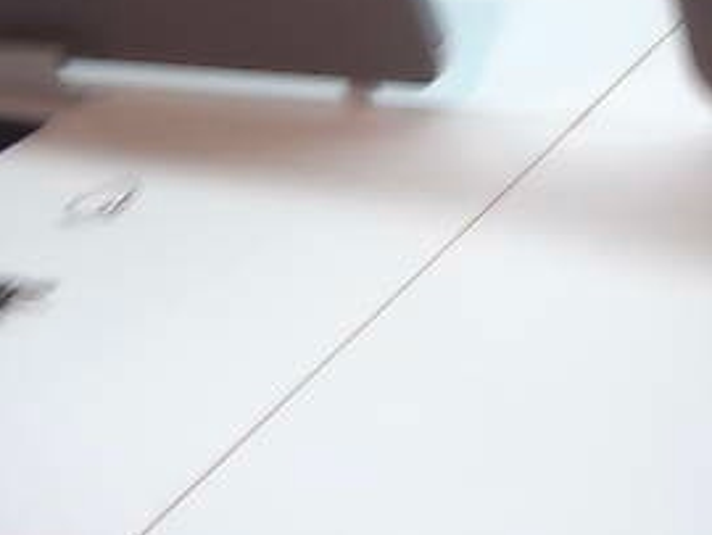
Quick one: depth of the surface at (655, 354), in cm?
55.6 cm
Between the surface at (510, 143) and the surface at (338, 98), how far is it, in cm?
19.5 cm
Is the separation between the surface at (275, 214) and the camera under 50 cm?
No
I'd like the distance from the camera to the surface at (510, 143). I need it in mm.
776 mm
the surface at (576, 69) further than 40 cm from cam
Yes
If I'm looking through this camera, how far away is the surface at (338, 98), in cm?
92.7 cm
